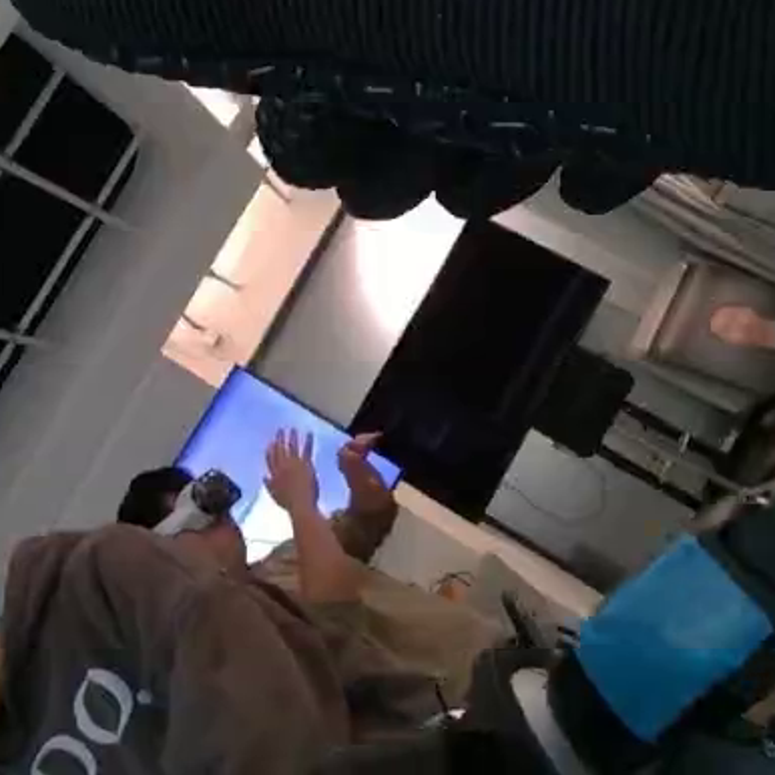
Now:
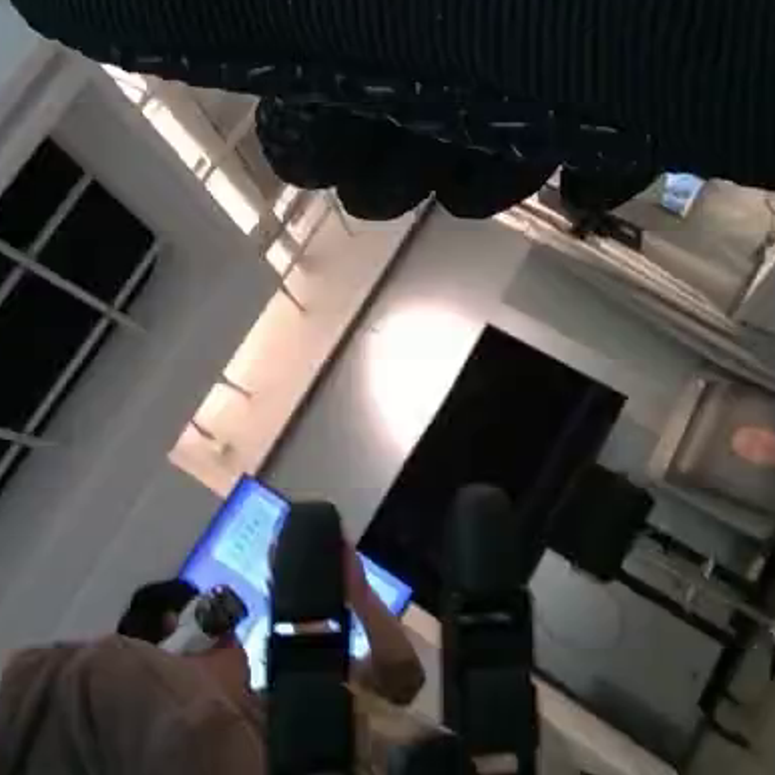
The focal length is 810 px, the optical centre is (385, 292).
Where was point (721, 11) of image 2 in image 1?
on the gripper
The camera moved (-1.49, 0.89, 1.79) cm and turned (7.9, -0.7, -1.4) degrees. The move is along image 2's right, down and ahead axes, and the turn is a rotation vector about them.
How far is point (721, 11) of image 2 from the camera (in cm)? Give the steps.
Match in image 1: it moves with the camera, so can't triangulate
Depth by eye: about 5.7 cm
